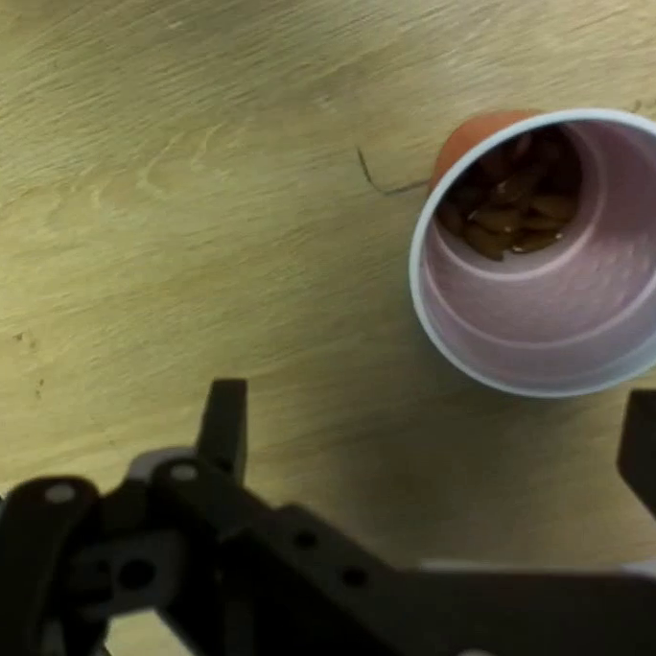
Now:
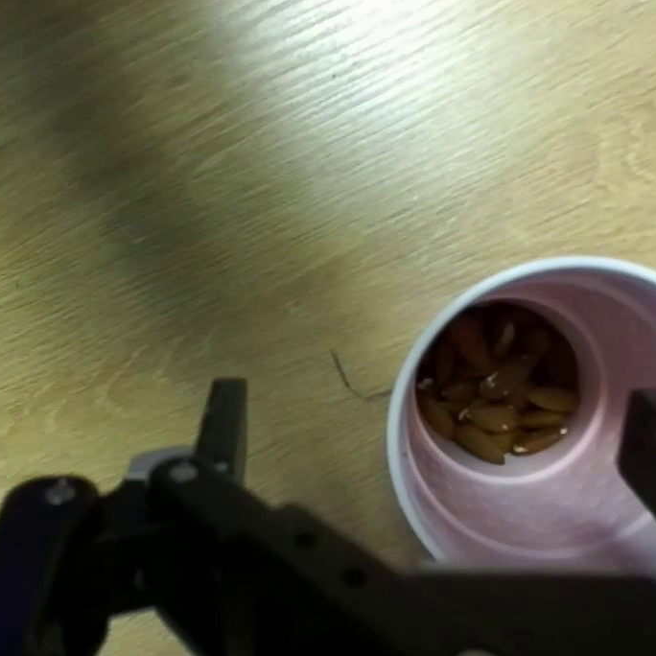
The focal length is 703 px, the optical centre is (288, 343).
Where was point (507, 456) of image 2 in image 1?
[506, 253]
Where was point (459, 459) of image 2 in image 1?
[464, 256]
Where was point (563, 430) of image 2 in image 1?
[558, 235]
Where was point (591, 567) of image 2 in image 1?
[558, 357]
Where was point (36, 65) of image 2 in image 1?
out of view
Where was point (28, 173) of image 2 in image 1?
out of view
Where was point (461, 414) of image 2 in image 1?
[470, 216]
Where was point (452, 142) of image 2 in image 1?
out of view
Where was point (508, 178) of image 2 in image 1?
out of view
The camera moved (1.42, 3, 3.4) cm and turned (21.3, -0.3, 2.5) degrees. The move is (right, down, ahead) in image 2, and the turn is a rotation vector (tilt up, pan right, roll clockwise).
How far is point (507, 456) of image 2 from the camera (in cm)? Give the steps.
Match in image 1: (506, 253)
Lens distortion: small
Corrected for the turn = (506, 253) rotated by (-21.3, 0.3, -2.5) degrees = (516, 508)
Disparity in y = 508 - 456 = 52 px
Pixels from centre = 508 - 343 = 165 px
Depth = (focal length × move down - pixels from centre × move ahead) / disparity = (703 × 3 - 165 × 3.4) / 52 = (2109 - 561) / 52 = 1548 / 52 = 29.8 cm
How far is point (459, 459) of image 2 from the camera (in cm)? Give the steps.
Match in image 1: (464, 256)
Lens distortion: small
Corrected for the turn = (464, 256) rotated by (-21.3, 0.3, -2.5) degrees = (474, 513)
Disparity in y = 513 - 459 = 54 px
Pixels from centre = 513 - 343 = 170 px
Depth = (focal length × move down - pixels from centre × move ahead) / disparity = (703 × 3 - 170 × 3.4) / 54 = (2109 - 578) / 54 = 1531 / 54 = 28.4 cm
